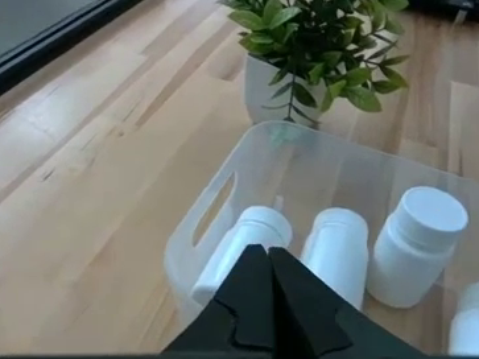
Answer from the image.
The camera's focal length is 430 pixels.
Which direction, left or right, aligns the end effector with the white cap at x=428, y=219?
Options: right | left
right
Quick check: fingertips to the white cap at x=428, y=219, along the approach axis, how far?
Options: 0.119 m | 0.013 m | 0.056 m | 0.027 m
0.119 m
